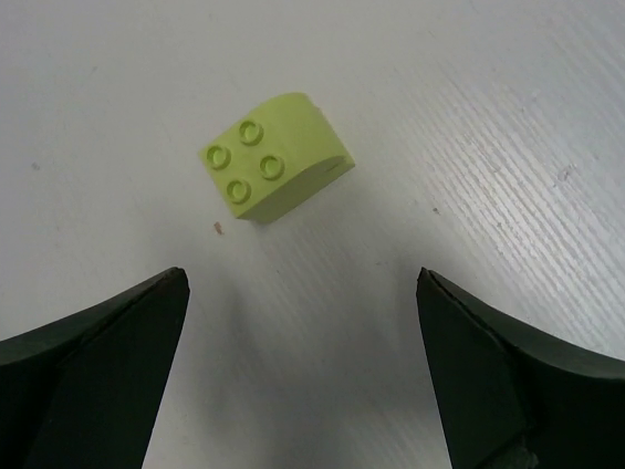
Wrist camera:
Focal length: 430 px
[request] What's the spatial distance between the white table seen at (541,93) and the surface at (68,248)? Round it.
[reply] Around 24 centimeters.
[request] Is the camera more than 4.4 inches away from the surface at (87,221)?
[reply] Yes
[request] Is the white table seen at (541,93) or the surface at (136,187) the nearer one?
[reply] The white table seen at (541,93) is closer to the camera.
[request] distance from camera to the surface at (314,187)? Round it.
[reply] The depth is 19 centimeters.
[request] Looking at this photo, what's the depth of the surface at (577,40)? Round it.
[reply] The depth is 17 centimeters.
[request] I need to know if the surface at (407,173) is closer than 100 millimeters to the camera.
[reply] No
